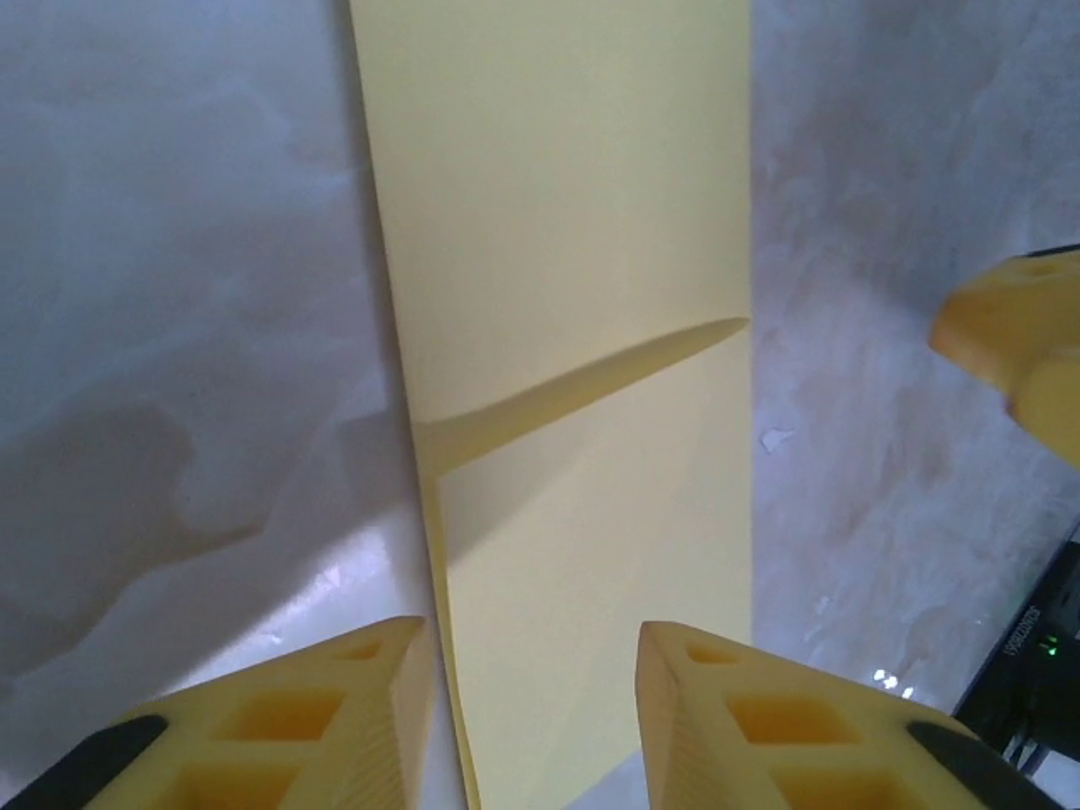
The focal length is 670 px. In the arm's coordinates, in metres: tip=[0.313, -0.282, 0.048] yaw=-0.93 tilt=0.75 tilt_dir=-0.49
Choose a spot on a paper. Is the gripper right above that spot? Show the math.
Paper: pixel (561, 144)
Going straight down, the gripper lands at: (418, 580)
Gap right in the image ≈ 0.029 m
Gap up in the image ≈ 0.078 m
Image right, in the arm's axes = (cos(yaw), sin(yaw)) = (cos(-0.93), sin(-0.93)) = (0.598, -0.802)
Image up, in the arm's axes = (-sin(yaw), cos(yaw)) = (0.802, 0.598)
Move = gap right * image right + gap up * image up = 0.029 * (0.598, -0.802) + 0.078 * (0.802, 0.598) = (0.080, 0.023) m
New position = tip + move = (0.313, -0.282) + (0.080, 0.023) = (0.393, -0.259) m
Length of the move = sqrt(0.080^2 + 0.023^2) = 0.083 m
Lined up (within 0.02 m)? 0.083 >= 0.02, so no
